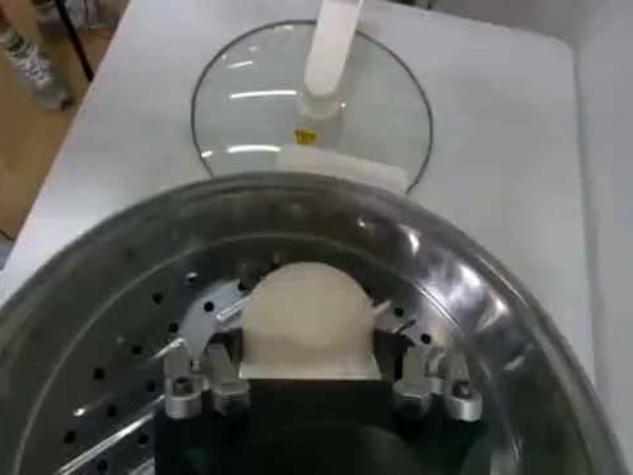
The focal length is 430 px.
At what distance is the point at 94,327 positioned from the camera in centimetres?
22.2

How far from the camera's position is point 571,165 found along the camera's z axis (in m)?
0.545

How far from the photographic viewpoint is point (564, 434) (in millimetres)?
195

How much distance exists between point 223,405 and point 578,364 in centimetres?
16.6

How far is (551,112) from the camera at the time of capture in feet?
1.891

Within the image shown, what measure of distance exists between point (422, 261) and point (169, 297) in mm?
145

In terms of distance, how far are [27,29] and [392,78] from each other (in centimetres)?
150.3

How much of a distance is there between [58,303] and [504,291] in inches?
8.59

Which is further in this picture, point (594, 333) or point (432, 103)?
point (432, 103)

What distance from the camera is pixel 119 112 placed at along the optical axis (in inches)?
19.65

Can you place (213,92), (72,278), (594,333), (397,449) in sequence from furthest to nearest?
1. (213,92)
2. (594,333)
3. (72,278)
4. (397,449)

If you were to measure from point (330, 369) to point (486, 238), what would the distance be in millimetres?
344

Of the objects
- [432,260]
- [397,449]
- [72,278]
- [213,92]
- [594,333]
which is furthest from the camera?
[213,92]

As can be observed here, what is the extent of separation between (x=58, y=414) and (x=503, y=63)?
641 millimetres

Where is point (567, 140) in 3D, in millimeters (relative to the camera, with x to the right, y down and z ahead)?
(317, -123, 561)

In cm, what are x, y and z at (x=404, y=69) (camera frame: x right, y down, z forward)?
(11.4, -22.1, 57.5)

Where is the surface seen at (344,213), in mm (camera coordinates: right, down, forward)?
(15, -13, 238)

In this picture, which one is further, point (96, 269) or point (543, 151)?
point (543, 151)

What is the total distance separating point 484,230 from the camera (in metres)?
0.493

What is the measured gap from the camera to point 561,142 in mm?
559

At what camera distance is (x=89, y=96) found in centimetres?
50.7

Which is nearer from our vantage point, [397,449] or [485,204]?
[397,449]

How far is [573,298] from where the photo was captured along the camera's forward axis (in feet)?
1.557
